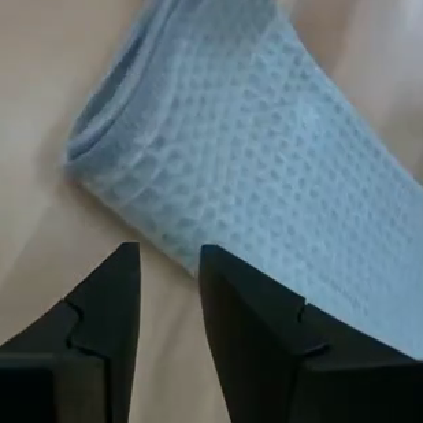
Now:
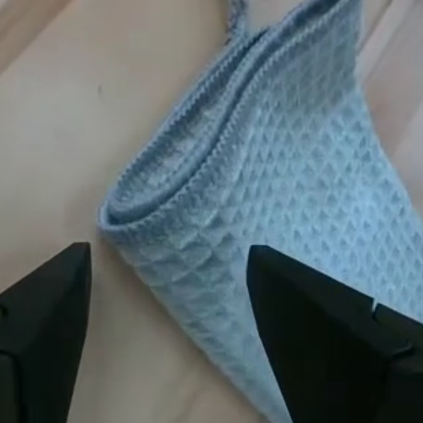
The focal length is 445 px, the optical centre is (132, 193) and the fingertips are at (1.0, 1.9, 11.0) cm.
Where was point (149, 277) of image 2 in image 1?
[113, 201]
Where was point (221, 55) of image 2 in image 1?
[148, 1]
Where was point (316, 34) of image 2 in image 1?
out of view
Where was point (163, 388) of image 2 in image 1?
[151, 310]
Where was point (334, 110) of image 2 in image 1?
[262, 36]
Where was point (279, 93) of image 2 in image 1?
[204, 26]
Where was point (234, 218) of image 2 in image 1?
[177, 136]
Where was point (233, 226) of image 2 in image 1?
[177, 143]
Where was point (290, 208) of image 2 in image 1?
[237, 129]
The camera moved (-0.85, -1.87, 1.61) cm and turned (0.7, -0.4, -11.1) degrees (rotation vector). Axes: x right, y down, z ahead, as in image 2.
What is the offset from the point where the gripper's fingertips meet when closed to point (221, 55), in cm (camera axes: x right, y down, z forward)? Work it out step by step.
In image 1: (148, 1)
Lens distortion: small
With the camera's turn undone = (148, 1) rotated by (-0.7, 0.4, 11.1) degrees = (187, 14)
Parallax in y = 14 - 55 = -41 px
Pixels from centre = 14 - 193 = -179 px
Depth = (focal length · move down - pixels from centre · move ahead) / parallax = (445 · (-1.87) - (-179) · 1.61) / (-41) = (-832.15 - (-288.19)) / (-41) = -543.96 / (-41) = 13.3 cm
Right of the camera = (x - centre x) · depth / focal length = (221 - 132) · 13.3 / 445 = 2.7 cm
Down from the camera = (y - centre y) · depth / focal length = (55 - 193) · 13.3 / 445 = -4.1 cm
Offset = (right, down, depth) - fingertips = (2.7, -4.1, 13.3) - (1.0, 1.9, 11.0) = (1.7, -6.0, 2.3) cm
Is that point where the fingertips would close? no
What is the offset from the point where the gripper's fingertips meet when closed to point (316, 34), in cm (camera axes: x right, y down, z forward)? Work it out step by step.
In image 1: out of view, so can't triangulate
Estimated depth ≈ 14.2 cm
Right of the camera = (x - centre x) · depth / focal length = (316 - 132) · 14.2 / 445 = 5.9 cm
Down from the camera = (y - centre y) · depth / focal length = (34 - 193) · 14.2 / 445 = -5.1 cm
Offset = (right, down, depth) - fingertips = (5.9, -5.1, 14.2) - (1.0, 1.9, 11.0) = (4.9, -7.0, 3.2) cm
Is that point where the fingertips would close? no
